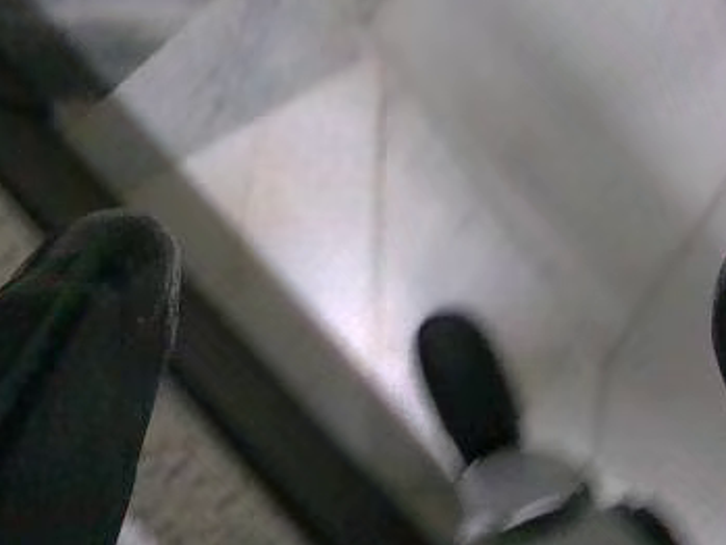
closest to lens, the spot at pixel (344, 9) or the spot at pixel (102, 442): The spot at pixel (102, 442).
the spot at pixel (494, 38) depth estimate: 26.0 in.
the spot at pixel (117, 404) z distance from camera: 3.3 in.
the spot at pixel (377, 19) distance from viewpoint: 26.3 in.
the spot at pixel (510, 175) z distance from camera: 26.3 in.
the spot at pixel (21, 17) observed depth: 27.4 in.
